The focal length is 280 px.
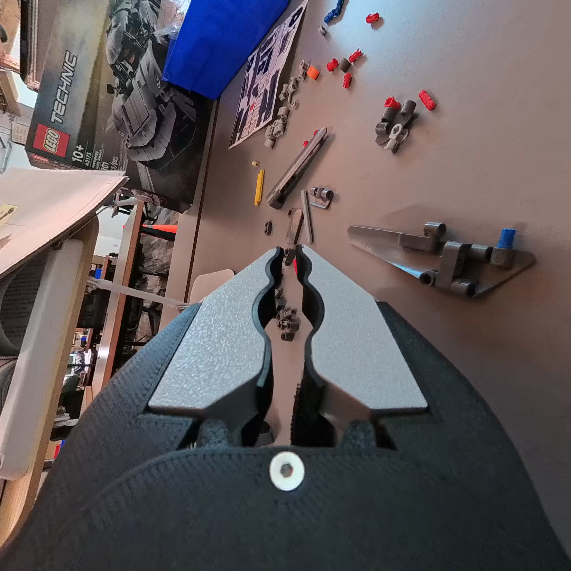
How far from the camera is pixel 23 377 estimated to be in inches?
9.51

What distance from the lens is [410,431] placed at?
5.9cm

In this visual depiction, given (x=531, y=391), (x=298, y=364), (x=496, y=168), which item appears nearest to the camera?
(x=531, y=391)

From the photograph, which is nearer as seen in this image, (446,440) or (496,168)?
(446,440)

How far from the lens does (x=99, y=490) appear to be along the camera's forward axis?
0.052 meters

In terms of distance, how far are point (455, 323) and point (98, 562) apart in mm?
144

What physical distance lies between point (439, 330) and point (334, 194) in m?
0.131

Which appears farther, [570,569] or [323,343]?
[323,343]

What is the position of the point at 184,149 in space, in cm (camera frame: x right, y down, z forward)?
(-20.2, -27.7, 56.1)

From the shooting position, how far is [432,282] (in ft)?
0.440

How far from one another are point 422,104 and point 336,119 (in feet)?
0.274

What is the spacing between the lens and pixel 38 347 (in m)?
0.253

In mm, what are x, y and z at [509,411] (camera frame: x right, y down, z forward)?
(91, 50, 113)

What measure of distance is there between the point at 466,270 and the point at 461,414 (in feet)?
0.302

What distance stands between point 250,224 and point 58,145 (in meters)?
0.377

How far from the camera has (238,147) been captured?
41.4 cm

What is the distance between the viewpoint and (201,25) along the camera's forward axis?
390mm

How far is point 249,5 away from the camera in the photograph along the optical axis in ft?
1.158

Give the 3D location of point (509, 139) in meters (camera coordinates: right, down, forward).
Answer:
(0.105, -0.069, 0.126)

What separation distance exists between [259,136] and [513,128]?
29.7 centimetres

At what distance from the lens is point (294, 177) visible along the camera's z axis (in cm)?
26.1

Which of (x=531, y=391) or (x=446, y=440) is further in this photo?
(x=531, y=391)

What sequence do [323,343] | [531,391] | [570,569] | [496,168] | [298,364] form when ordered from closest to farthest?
[570,569] < [323,343] < [531,391] < [496,168] < [298,364]
